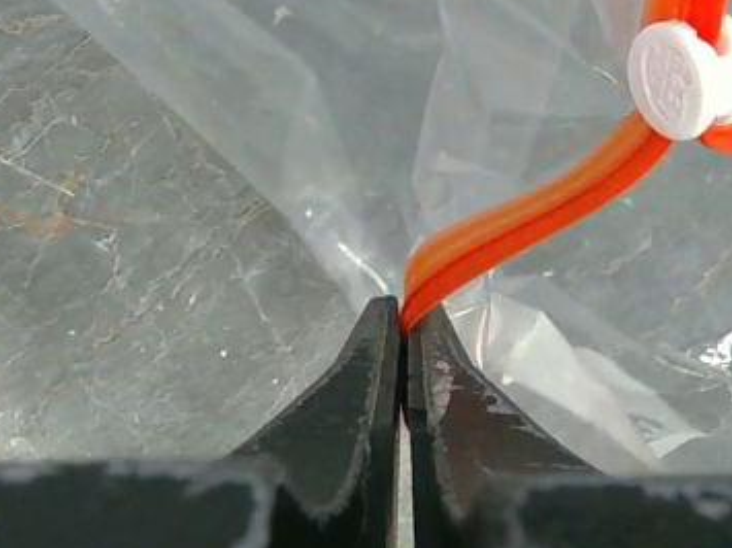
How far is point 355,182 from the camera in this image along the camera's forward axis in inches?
15.16

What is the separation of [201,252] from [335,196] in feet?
0.221

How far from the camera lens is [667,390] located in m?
0.416

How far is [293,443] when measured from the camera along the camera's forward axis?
0.279 feet

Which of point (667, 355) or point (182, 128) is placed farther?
point (667, 355)

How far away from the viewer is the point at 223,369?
0.358 m

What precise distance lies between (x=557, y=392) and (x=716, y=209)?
0.135m

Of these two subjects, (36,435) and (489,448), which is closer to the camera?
(489,448)

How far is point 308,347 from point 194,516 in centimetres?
33.5

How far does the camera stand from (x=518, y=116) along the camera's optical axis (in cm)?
40.0

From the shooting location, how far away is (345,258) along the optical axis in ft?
1.230

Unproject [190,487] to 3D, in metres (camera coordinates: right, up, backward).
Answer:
(-0.007, -0.009, -0.035)

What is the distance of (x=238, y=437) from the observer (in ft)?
1.182

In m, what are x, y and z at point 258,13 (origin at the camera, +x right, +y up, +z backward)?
(-0.050, 0.122, -0.371)

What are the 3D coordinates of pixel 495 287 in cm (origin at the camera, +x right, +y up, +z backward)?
(6.3, -0.6, -38.9)

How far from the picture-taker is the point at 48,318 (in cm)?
34.0

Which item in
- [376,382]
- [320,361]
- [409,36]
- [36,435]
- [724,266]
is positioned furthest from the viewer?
[724,266]

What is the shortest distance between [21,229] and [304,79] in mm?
140

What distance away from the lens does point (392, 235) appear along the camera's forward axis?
388 millimetres

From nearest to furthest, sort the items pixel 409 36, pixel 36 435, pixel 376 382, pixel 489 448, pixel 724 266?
pixel 489 448, pixel 376 382, pixel 36 435, pixel 409 36, pixel 724 266

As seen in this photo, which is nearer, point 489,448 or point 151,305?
point 489,448

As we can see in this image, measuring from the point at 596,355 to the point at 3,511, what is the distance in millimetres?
396

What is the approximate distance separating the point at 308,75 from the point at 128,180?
97mm
